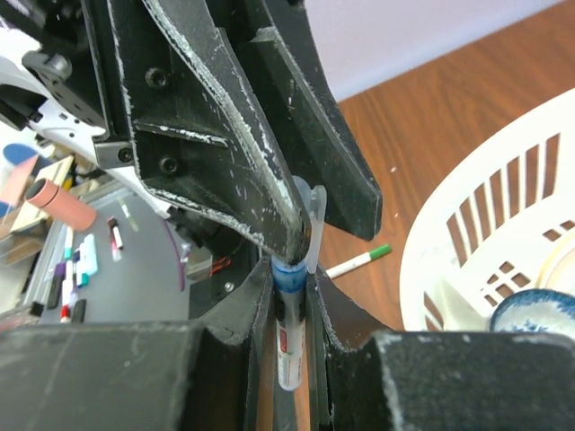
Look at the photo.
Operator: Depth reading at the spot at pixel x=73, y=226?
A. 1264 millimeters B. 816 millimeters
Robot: B
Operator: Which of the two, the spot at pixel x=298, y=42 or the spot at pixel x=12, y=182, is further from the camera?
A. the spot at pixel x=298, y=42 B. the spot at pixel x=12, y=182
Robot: B
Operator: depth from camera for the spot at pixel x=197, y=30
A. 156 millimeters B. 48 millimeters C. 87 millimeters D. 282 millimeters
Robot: C
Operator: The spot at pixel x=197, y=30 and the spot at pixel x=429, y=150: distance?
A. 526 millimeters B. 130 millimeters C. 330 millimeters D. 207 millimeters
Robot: A
